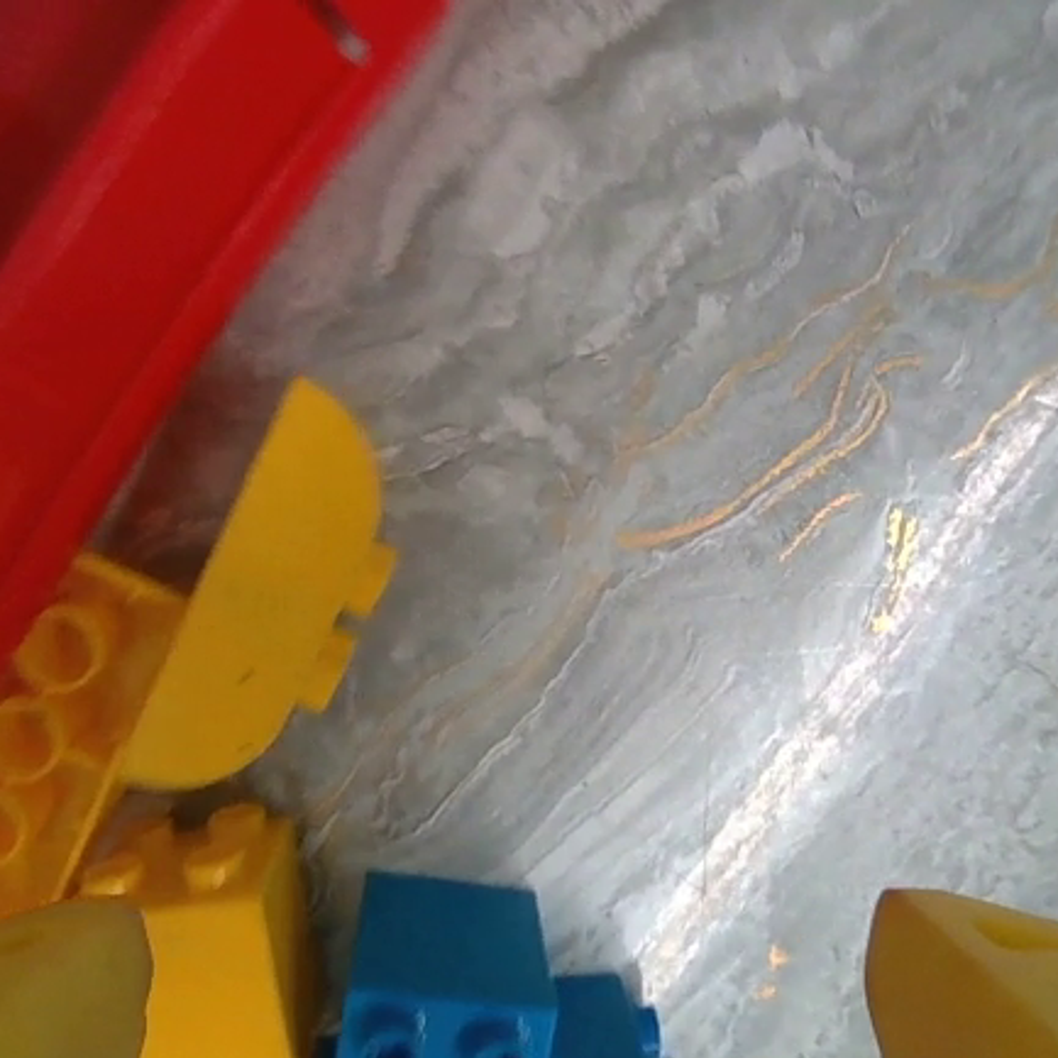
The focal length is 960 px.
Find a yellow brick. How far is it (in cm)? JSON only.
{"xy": [216, 890], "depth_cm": 14.6}
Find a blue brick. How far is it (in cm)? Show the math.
Pixel: (448, 1012)
Opposite edges: (343, 1020), (549, 1047)
Apparent span = sqrt((549 - 343)**2 + (1047 - 1020)**2) = 208 px
Actual span ~ 3.1 cm
Depth = focal length * actual span / apparent span = 960 * 3.1 / 208 = 14.3 cm
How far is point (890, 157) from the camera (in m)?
0.159
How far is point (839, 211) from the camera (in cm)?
16.0
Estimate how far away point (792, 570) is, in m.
0.170
